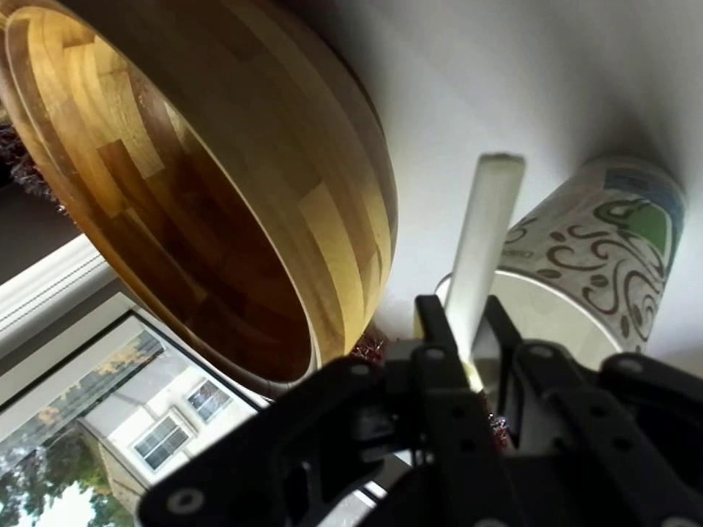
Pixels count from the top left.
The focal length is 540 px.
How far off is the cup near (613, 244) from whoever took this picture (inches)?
8.0 in
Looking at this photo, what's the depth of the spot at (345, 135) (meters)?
0.266 m
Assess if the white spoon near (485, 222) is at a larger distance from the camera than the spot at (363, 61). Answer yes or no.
no
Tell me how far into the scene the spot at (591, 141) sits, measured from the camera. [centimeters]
26.5 cm
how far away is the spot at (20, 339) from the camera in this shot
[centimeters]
106.4 cm
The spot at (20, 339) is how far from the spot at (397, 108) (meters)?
1.021 m
